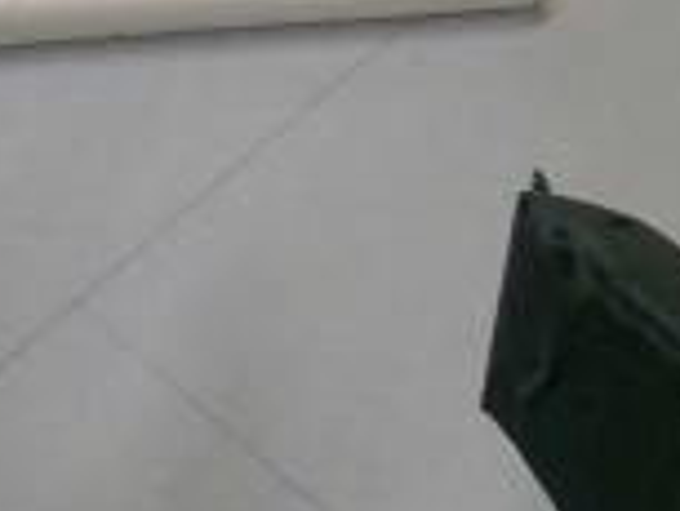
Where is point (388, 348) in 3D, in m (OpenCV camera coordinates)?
(0.008, 0.017, 0.175)

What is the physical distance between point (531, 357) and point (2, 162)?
0.12 metres

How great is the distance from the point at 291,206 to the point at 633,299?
4.11 inches

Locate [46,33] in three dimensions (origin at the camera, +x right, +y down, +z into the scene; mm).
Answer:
(-62, -47, 200)

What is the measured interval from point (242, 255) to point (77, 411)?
4.4 centimetres

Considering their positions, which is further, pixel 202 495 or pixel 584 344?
pixel 202 495

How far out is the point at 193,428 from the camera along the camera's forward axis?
0.521 ft

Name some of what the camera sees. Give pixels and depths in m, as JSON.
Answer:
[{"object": "stick", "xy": [224, 2], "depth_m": 0.208}]

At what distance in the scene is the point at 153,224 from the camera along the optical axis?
182 mm

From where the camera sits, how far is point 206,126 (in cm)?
19.8

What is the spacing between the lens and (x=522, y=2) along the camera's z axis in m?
0.23

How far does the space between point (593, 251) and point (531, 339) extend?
0.039 ft

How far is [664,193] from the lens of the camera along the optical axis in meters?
0.21

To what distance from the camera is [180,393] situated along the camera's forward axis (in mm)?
162

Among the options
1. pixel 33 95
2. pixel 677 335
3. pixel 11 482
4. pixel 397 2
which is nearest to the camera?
pixel 677 335

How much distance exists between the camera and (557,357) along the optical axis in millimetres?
102

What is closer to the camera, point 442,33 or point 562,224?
point 562,224

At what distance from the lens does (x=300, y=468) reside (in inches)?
6.23
